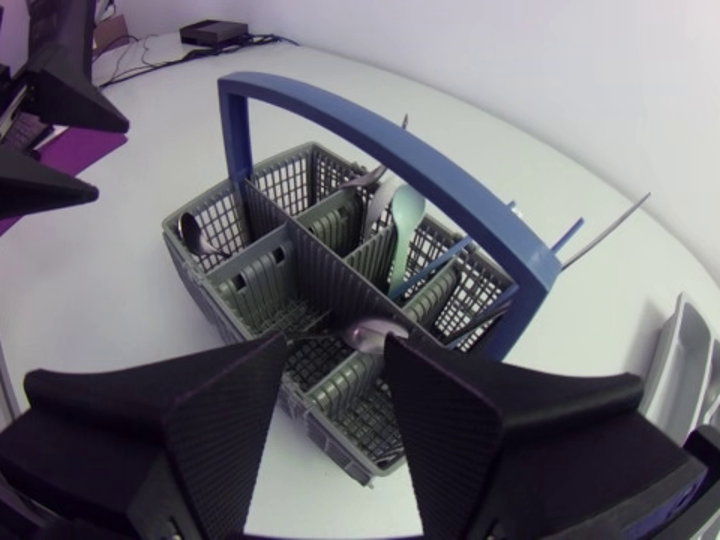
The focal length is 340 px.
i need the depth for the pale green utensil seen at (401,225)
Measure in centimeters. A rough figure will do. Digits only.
24
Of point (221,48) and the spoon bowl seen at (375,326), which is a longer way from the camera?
point (221,48)
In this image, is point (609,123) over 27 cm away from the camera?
Yes
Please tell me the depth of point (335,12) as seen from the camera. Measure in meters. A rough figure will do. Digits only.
0.66
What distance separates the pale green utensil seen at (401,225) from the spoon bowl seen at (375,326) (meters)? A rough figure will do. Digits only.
0.08
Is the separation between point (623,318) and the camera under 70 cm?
Yes
